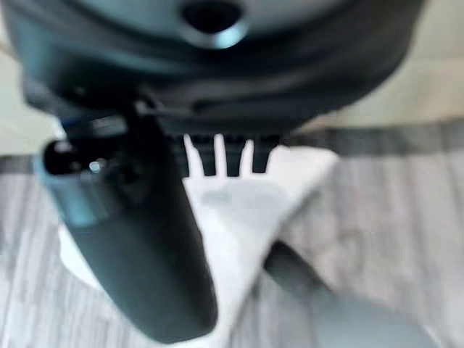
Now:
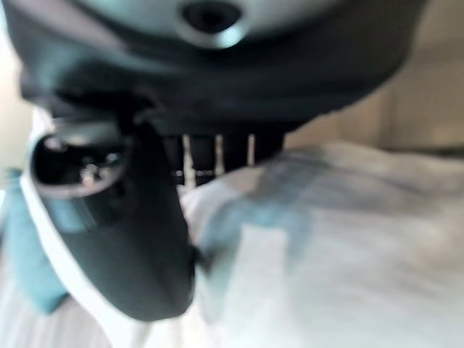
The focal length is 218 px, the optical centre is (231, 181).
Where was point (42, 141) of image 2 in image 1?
on the gripper
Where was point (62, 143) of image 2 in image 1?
moved
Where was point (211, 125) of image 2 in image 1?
on the gripper
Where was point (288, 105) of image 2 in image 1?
on the gripper
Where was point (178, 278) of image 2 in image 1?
on the gripper
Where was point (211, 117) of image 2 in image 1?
on the gripper
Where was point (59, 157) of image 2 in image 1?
on the gripper
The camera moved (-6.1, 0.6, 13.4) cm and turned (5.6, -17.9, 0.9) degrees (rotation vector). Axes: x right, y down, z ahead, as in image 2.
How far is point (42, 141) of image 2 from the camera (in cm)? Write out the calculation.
Match in image 1: it moves with the camera, so can't triangulate
Depth ≈ 5.9 cm
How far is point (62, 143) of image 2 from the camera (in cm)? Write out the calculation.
Match in image 1: it moved, so can't triangulate
Depth ≈ 6.1 cm
